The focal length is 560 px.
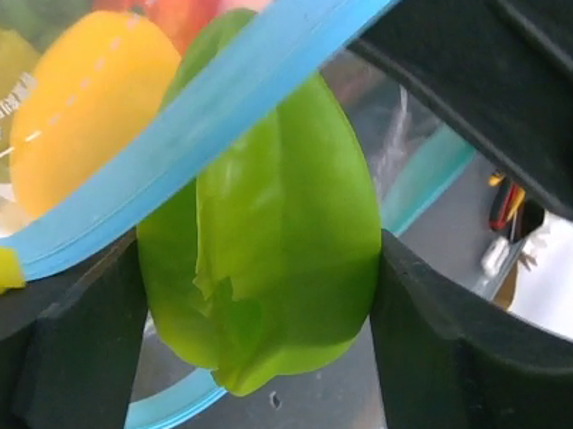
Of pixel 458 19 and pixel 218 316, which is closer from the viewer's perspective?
pixel 458 19

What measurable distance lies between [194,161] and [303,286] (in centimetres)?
4.4

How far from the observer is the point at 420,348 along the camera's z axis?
0.288 ft

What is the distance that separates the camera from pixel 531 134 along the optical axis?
11.4 centimetres

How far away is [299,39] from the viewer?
0.295ft

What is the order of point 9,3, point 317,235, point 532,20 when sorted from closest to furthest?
1. point 532,20
2. point 317,235
3. point 9,3

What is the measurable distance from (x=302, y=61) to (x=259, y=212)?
39mm

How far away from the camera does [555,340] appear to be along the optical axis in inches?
3.03

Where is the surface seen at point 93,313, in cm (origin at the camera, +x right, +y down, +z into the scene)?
(-3.4, 1.7, 10.0)

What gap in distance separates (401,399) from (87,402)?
5.5cm

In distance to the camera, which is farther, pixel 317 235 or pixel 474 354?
pixel 317 235

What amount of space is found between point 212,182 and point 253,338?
4.1 cm

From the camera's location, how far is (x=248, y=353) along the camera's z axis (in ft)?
0.440

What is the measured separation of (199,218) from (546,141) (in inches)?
2.94

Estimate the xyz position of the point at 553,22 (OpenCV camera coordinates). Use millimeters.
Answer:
(45, -32, 91)

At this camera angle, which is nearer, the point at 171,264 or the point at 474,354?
the point at 474,354

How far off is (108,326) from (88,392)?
1.4 centimetres

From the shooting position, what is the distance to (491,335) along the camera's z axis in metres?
0.079

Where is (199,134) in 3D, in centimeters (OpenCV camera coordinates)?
(-1.5, -1.4, 9.7)

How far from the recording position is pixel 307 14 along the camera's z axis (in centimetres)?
9.0

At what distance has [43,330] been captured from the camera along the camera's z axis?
0.265 feet

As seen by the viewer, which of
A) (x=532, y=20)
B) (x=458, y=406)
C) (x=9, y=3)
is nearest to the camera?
(x=458, y=406)

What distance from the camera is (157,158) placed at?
102 millimetres
